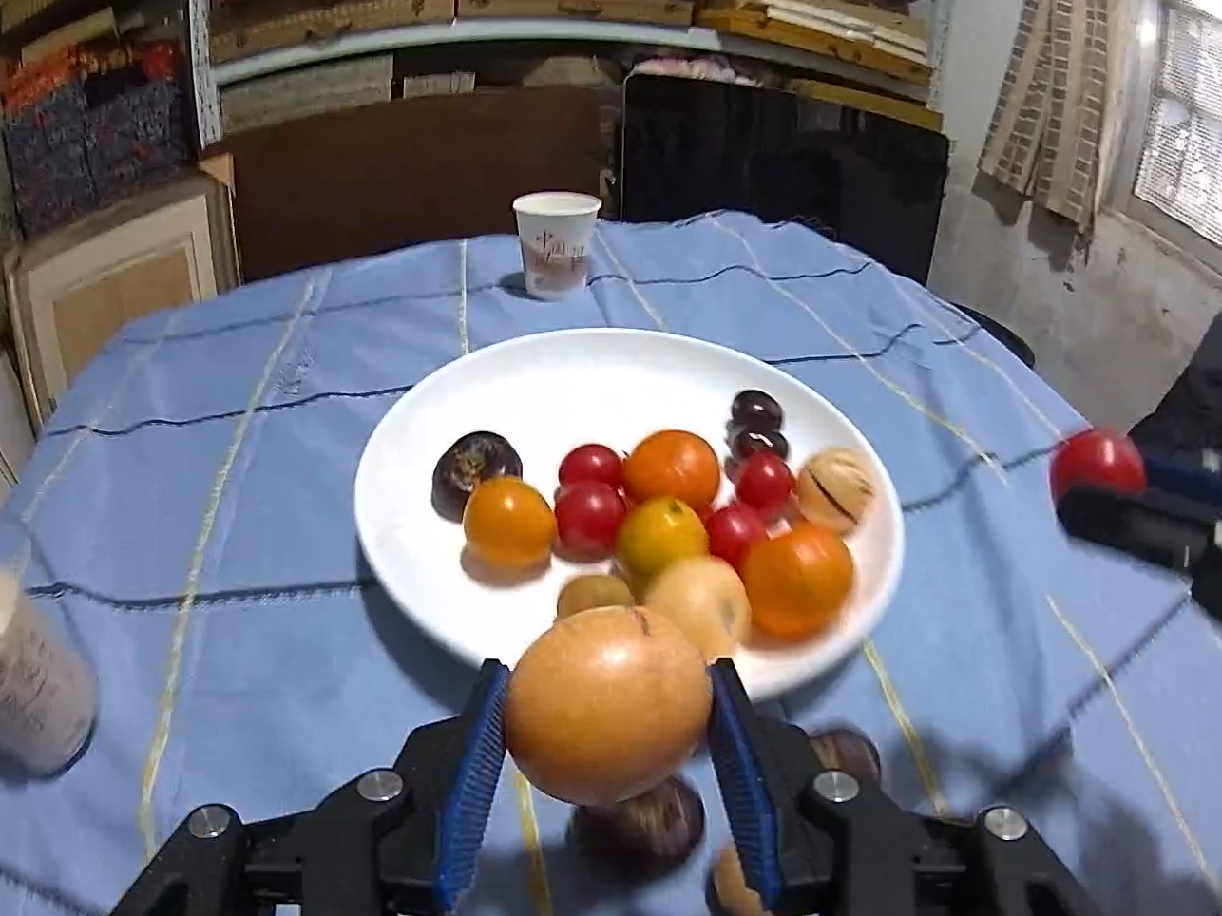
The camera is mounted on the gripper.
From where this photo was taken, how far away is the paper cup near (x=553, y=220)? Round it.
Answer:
Close to 41 cm.
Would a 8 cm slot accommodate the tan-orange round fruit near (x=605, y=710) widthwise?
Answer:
Yes.
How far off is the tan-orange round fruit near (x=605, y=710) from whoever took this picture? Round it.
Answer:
10 cm.
